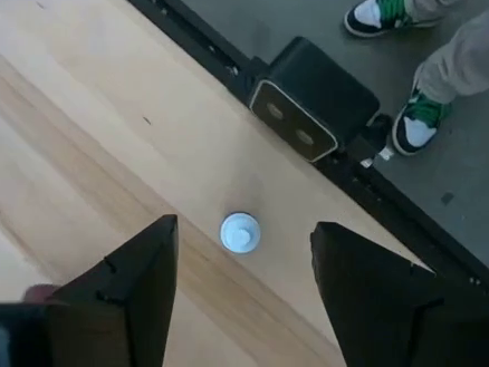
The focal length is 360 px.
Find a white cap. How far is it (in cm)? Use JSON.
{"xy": [238, 233], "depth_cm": 19.0}
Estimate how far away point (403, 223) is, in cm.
19.1
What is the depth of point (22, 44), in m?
0.203
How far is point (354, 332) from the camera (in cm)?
8.0
